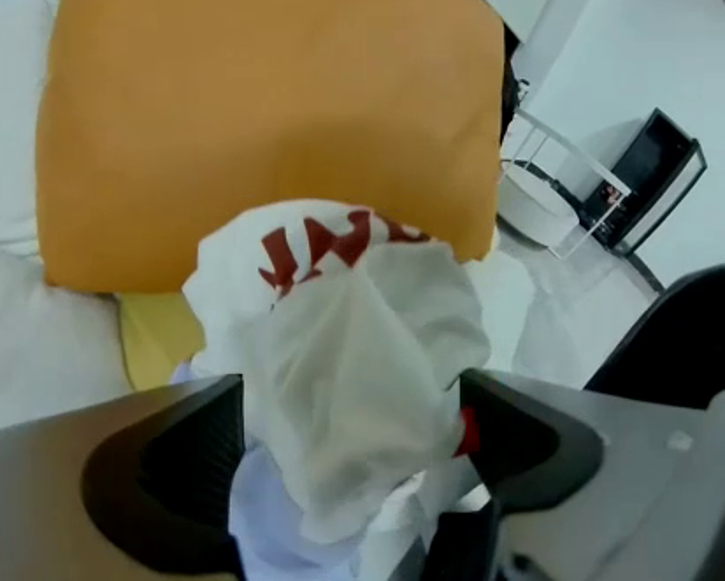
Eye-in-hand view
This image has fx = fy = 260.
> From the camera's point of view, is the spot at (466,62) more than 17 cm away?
yes
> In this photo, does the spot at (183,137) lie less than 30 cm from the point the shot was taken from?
yes
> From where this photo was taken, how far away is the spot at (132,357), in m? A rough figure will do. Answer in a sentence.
Seen from the camera, the spot at (132,357) lies at a depth of 0.18 m.
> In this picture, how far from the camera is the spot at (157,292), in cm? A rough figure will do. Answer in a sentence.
Relative to the camera, the spot at (157,292) sits at a depth of 21 cm.
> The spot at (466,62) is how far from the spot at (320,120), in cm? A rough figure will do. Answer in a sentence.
Taking depth into account, the spot at (320,120) and the spot at (466,62) are 19 cm apart.
